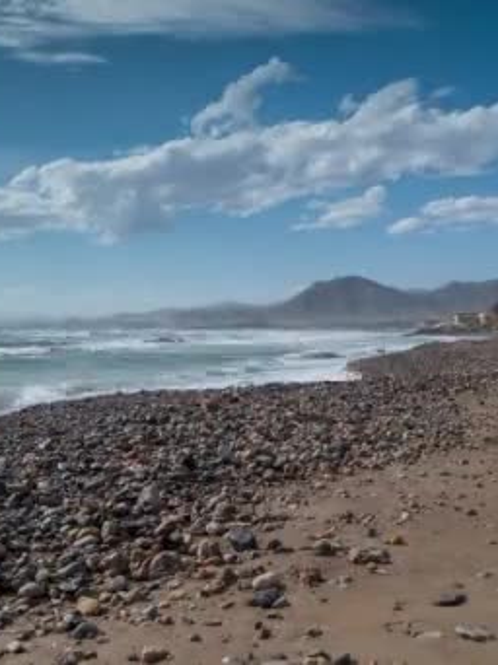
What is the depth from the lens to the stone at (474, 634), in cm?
375.4
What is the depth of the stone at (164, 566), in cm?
505.9
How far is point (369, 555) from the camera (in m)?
5.09
